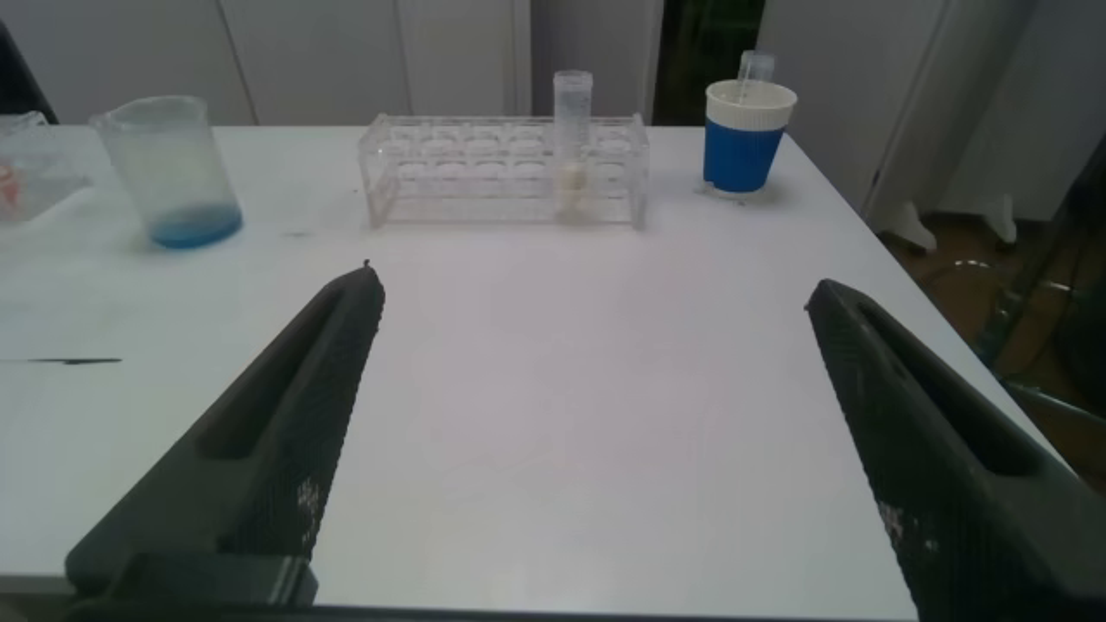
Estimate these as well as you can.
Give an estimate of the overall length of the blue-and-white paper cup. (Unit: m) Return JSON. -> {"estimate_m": 0.10}
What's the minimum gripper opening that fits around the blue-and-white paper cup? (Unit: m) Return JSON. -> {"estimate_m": 0.06}
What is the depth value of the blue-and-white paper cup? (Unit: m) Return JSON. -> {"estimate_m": 0.48}
